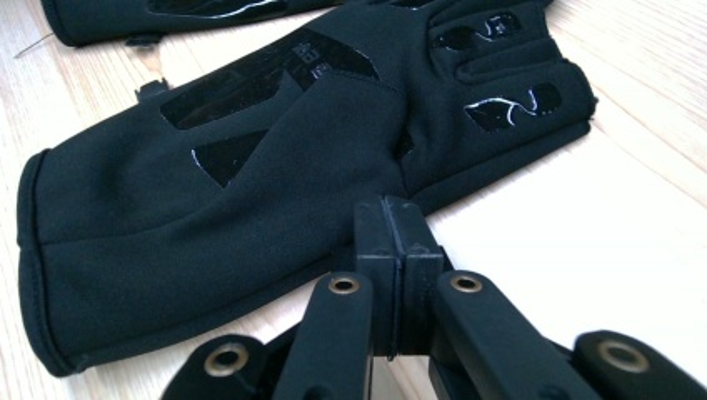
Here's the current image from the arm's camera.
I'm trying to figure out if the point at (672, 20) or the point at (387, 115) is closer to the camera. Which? Closer: the point at (387, 115)
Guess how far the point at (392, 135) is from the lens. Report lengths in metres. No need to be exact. It's about 0.12m away.
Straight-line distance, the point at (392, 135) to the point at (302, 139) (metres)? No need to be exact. approx 0.03m
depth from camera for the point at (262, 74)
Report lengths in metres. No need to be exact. Close to 0.14m.
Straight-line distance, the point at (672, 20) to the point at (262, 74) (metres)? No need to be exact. Somewhere around 0.16m.
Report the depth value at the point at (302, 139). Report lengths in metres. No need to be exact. It's 0.11m away.
